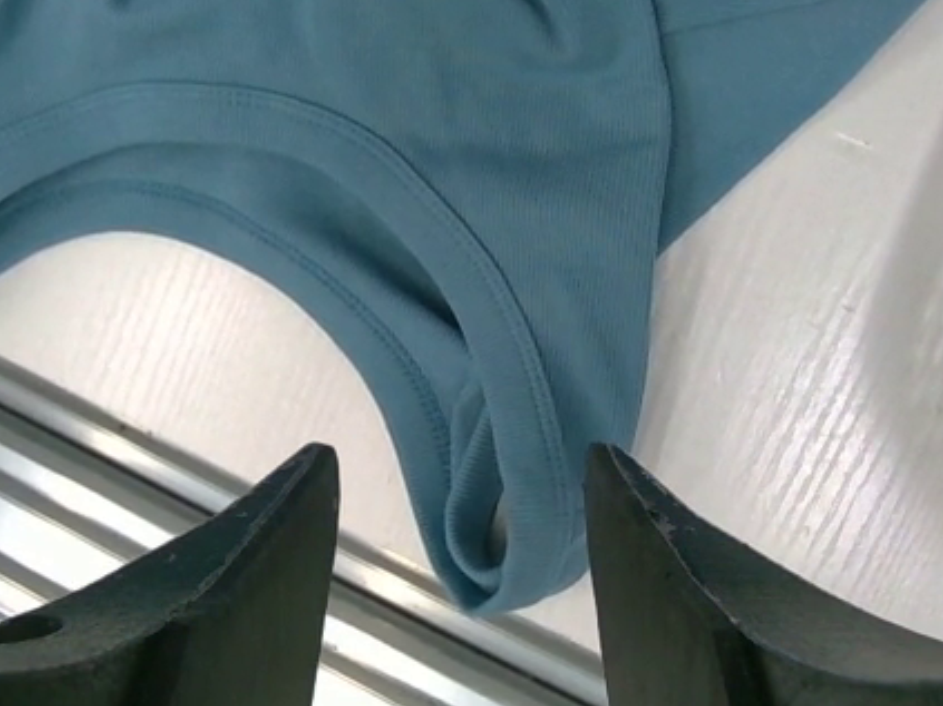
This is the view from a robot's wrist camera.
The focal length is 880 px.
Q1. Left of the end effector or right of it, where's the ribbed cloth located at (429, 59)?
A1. left

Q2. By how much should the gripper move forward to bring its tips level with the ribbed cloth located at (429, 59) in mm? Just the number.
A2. 140

